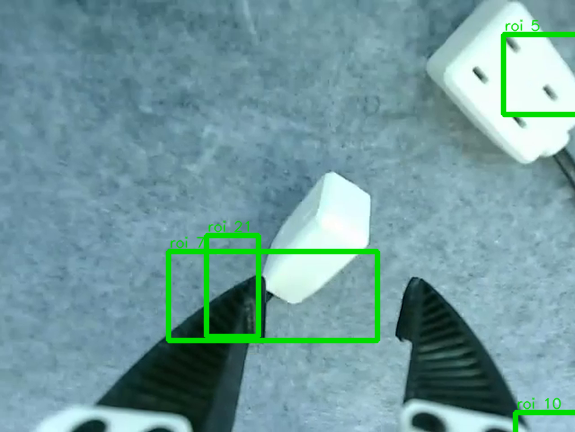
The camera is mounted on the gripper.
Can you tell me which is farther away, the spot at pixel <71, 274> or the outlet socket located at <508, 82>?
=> The spot at pixel <71, 274> is further away.
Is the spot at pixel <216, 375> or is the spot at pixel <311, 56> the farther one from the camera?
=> The spot at pixel <311, 56> lies farther out.
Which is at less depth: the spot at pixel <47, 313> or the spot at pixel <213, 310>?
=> Closer: the spot at pixel <213, 310>
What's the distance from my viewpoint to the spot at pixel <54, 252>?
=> 0.174 metres from the camera.
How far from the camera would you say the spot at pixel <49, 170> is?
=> The depth is 0.157 metres.
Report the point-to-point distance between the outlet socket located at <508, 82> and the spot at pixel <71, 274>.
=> approx 0.187 metres
